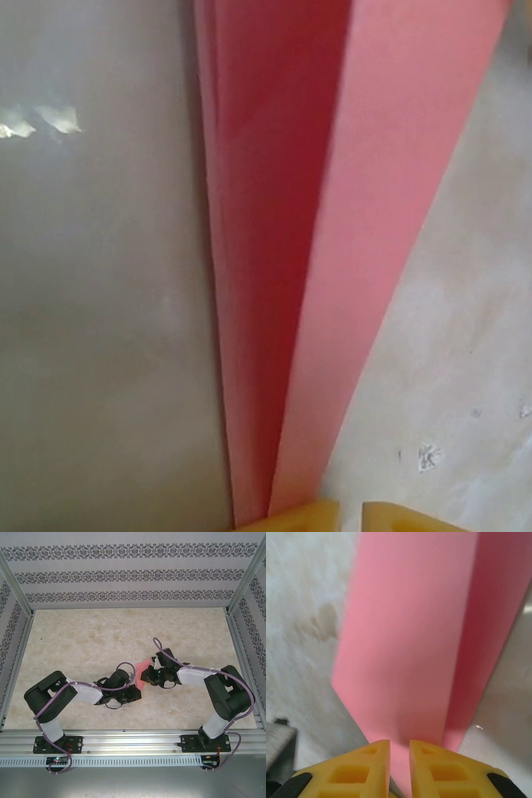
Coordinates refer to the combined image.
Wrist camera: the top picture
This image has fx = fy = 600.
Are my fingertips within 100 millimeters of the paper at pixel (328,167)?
Yes.

